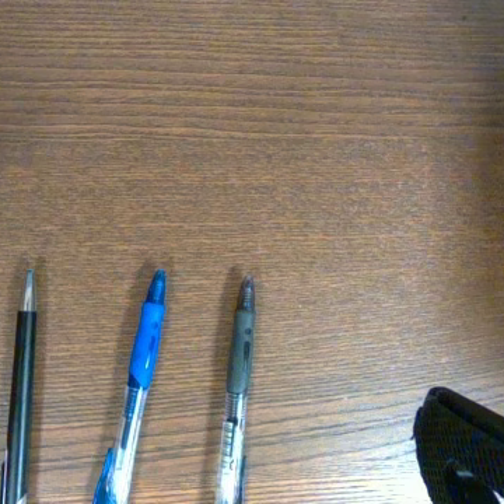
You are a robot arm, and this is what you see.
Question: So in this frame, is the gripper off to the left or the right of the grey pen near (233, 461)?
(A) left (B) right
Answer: A

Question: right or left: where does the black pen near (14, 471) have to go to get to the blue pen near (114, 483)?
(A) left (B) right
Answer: B

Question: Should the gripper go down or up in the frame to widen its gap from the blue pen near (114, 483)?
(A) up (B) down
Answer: A

